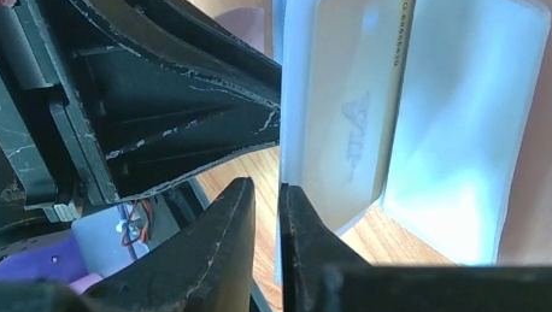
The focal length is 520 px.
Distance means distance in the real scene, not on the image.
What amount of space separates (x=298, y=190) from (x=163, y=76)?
2.68 inches

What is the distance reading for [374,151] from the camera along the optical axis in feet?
0.597

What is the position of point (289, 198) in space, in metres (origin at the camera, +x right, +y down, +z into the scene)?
(0.004, 0.010, 0.129)

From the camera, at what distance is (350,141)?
167 mm

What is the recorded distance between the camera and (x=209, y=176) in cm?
34.7

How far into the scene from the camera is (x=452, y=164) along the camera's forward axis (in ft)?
0.566

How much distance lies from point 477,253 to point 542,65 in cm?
6.8

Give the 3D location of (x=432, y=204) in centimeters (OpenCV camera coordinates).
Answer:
(5.6, 1.7, 18.6)

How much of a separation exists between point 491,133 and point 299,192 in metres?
0.066

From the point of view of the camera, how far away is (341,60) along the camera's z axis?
14.4 cm

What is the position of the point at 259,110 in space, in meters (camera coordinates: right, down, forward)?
(-0.006, -0.017, 0.193)

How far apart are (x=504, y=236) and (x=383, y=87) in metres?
0.064

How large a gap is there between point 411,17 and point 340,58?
0.038m

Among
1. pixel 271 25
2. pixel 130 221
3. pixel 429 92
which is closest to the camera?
pixel 429 92

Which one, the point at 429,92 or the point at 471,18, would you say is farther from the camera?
the point at 429,92

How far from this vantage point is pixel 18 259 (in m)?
0.742

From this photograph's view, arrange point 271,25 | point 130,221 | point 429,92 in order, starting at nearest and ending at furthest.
point 429,92 → point 271,25 → point 130,221

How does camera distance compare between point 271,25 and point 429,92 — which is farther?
point 271,25

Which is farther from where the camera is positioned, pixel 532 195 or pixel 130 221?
pixel 130 221

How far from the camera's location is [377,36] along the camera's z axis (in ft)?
0.504

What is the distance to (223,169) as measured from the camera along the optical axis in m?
0.326

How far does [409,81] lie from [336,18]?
0.050 meters

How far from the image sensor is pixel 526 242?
0.545 ft
